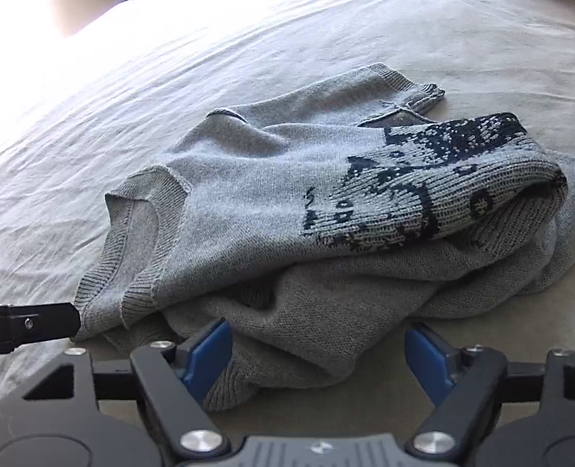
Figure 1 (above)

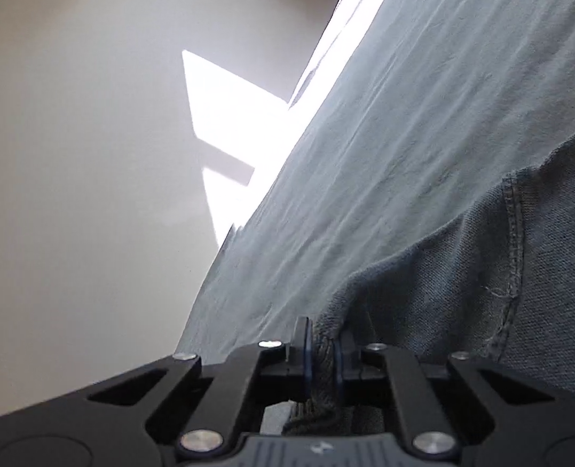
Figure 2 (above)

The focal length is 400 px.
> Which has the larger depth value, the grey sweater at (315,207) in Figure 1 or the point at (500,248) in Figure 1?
grey sweater at (315,207) in Figure 1
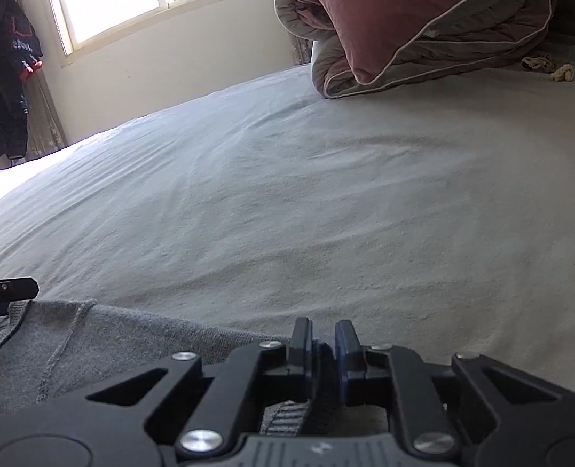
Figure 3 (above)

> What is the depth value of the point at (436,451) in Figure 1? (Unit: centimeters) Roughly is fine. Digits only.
5
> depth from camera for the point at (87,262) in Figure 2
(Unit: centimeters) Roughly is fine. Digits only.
143
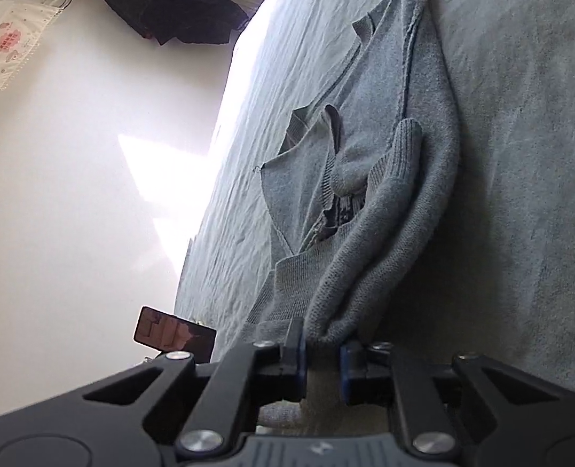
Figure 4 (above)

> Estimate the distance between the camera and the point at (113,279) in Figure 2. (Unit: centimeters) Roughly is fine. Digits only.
146
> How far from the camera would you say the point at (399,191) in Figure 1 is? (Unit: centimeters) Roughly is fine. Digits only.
16
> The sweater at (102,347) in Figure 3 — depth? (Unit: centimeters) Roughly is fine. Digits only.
21
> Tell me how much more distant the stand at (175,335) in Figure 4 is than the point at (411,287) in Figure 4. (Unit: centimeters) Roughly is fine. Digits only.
49
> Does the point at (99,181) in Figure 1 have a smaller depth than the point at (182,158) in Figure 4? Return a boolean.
true
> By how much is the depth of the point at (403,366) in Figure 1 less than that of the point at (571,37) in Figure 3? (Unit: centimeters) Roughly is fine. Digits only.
33
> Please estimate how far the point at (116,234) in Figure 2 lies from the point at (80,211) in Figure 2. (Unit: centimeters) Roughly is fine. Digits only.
18
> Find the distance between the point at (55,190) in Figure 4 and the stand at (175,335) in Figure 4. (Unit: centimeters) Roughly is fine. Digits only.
162
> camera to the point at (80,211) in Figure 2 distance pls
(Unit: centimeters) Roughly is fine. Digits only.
144
